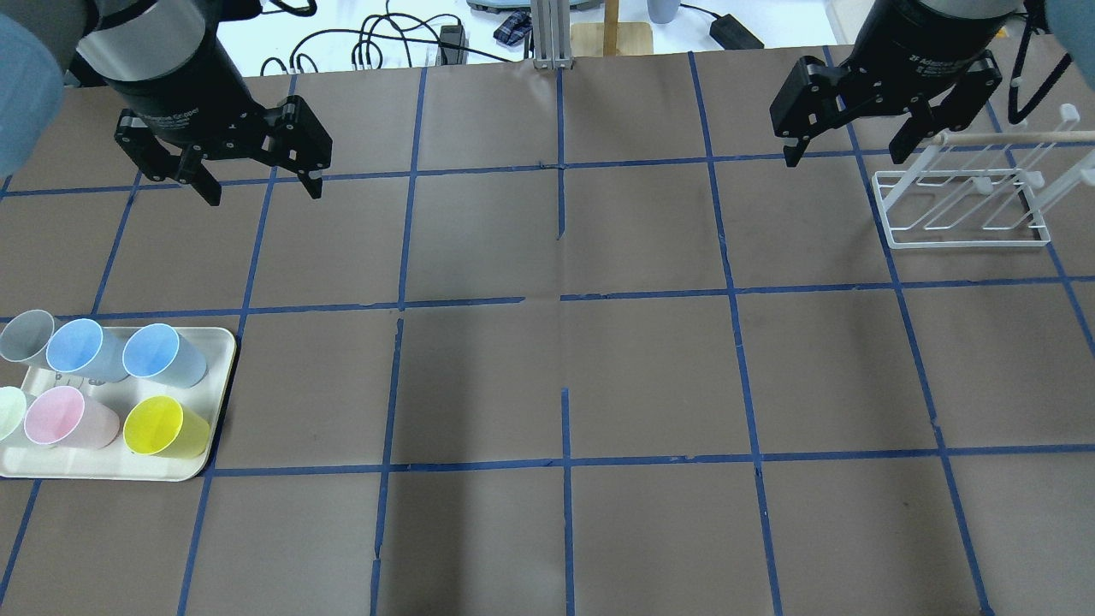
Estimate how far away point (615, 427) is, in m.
0.800
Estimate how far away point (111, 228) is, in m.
0.987
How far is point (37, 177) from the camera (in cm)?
103.9
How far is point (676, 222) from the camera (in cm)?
92.1
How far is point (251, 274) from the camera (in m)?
0.935
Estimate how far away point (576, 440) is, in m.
0.795
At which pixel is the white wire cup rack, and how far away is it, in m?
(968, 195), 0.902 m
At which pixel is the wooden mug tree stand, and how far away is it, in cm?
(611, 37), 113.7 cm
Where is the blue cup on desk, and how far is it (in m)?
(661, 11), 1.181 m
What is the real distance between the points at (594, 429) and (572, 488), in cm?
8.2
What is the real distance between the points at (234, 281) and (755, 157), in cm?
84.6
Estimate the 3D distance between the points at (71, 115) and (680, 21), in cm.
116.7
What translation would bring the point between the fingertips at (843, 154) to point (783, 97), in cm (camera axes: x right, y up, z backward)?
-7.3, 3.1, 5.4
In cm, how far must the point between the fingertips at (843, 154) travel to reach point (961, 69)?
13.6
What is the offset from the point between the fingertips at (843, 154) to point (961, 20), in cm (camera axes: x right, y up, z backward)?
-0.1, 4.4, 15.1
